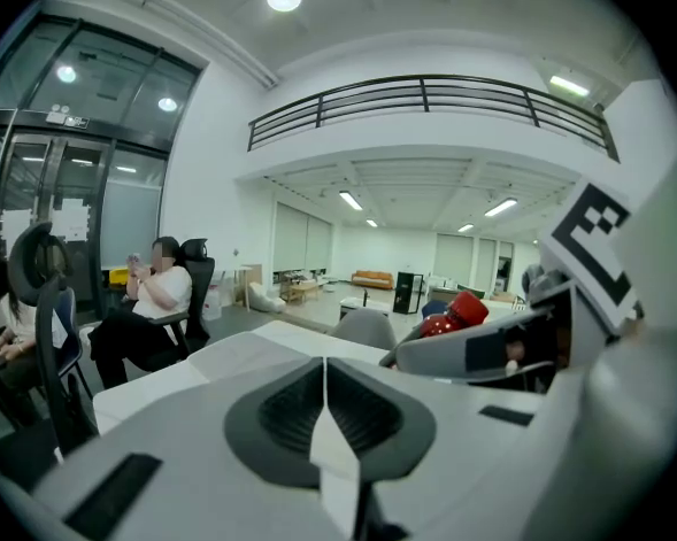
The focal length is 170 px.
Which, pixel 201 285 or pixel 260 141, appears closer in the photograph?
pixel 201 285

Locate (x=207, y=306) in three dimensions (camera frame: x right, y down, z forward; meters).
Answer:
(-1.766, 0.482, 1.959)

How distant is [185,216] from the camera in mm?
1957

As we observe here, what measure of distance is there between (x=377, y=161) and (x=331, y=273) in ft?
15.605

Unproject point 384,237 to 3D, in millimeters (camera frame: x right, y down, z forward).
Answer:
(1589, -1150, 5874)

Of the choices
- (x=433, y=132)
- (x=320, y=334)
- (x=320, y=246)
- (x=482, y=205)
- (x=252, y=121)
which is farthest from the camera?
(x=320, y=246)

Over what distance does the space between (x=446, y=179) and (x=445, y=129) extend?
141.0 cm

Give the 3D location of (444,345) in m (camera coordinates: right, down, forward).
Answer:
(0.066, 0.046, 0.094)

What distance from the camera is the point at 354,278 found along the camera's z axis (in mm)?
6266

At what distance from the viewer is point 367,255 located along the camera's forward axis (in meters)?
6.131

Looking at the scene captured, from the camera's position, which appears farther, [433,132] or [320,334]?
[433,132]

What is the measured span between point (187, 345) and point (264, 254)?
2991 mm

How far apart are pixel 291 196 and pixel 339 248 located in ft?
9.175

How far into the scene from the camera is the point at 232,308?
257.1 cm

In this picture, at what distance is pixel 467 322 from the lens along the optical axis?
0.112m

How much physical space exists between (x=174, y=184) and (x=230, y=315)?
2.112m

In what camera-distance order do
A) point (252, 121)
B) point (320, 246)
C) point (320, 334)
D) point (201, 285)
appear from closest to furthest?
1. point (320, 334)
2. point (201, 285)
3. point (252, 121)
4. point (320, 246)

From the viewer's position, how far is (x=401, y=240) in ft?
18.669

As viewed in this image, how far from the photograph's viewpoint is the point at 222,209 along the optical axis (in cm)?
249.8

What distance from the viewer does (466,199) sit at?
2982 millimetres

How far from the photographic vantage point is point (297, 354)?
14.90 inches

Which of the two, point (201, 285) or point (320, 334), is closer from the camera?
point (320, 334)

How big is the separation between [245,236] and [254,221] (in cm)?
38.4
